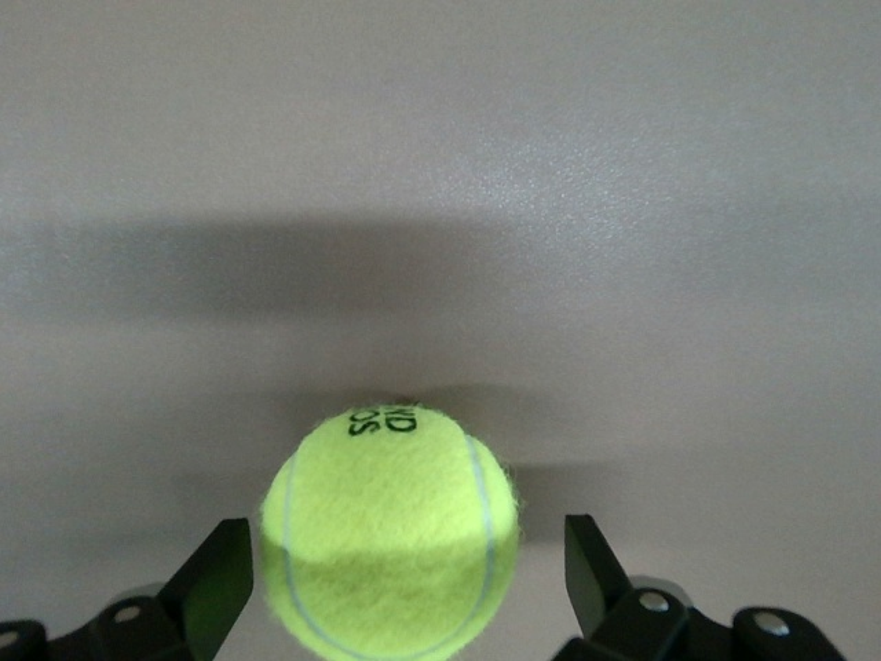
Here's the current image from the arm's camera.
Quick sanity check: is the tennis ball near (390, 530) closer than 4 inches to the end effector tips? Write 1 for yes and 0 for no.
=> 1
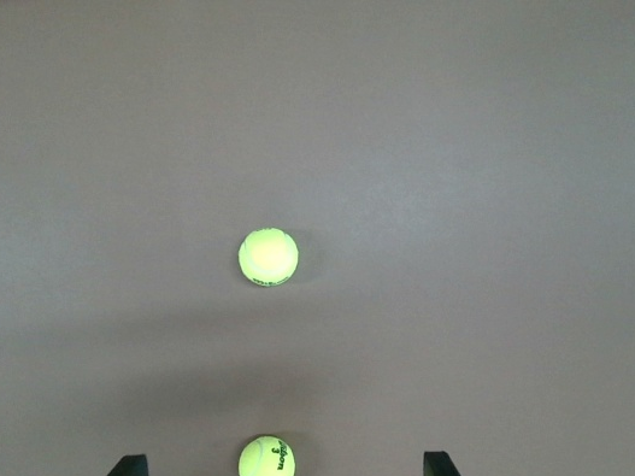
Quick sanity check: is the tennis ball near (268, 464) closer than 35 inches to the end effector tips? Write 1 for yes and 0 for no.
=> 1
